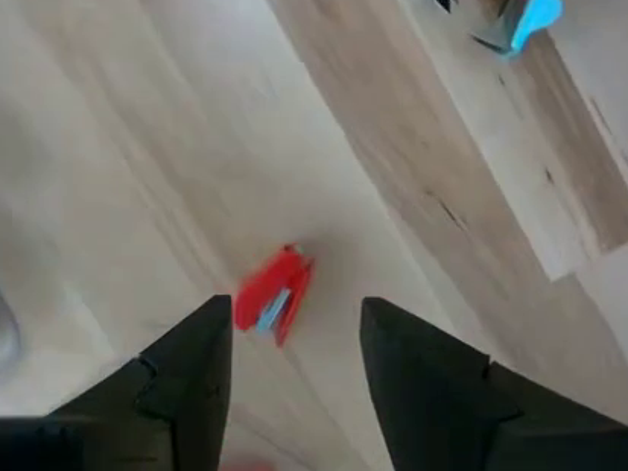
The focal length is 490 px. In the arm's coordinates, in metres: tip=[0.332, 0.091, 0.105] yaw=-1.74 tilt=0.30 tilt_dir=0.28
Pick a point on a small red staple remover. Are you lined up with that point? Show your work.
Small red staple remover: at (271, 290)
Going straight down, the gripper lands at: (316, 270)
Error right in the image ≈ -0.018 m
Error up in the image ≈ -0.007 m
Image right, in the arm's axes = (cos(yaw), sin(yaw)) = (cos(-1.74), sin(-1.74)) = (-0.168, -0.986)
Image up, in the arm's axes = (-sin(yaw), cos(yaw)) = (0.986, -0.168)
Move = error right × image right + error up × image up = -0.018 × (-0.168, -0.986) + (-0.007) × (0.986, -0.168) = (-0.004, 0.019) m
Goal = tip + move = (0.332, 0.091) + (-0.004, 0.019) = (0.328, 0.110) m
Length of the move = √((-0.004)² + 0.019²) = 0.019 m
Lined up (within 0.02 m)? 0.019 < 0.02, so yes
